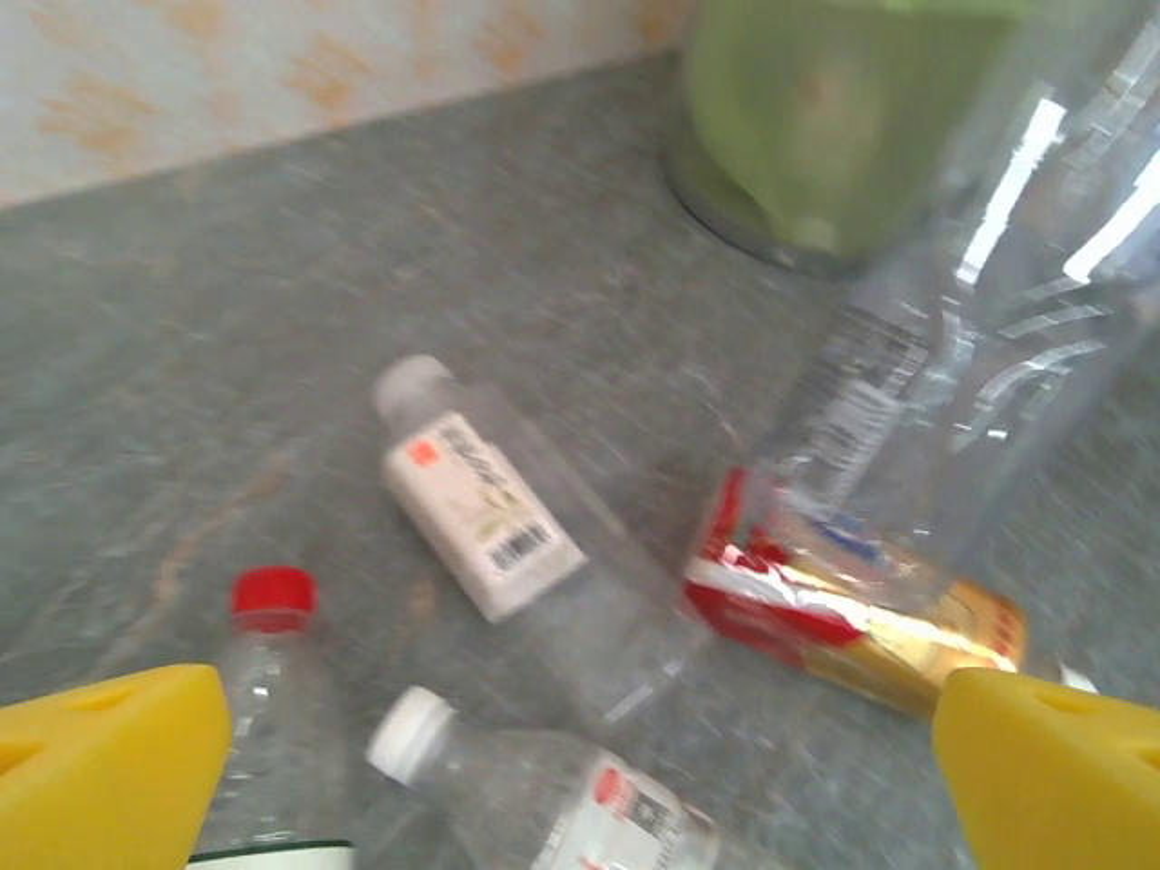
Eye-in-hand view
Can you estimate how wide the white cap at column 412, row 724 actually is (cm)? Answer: roughly 2.0cm
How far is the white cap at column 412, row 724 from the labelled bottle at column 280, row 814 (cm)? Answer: roughly 5.0cm
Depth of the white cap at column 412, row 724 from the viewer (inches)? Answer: roughly 10.1in
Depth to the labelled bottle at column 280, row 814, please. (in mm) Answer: roughly 226mm
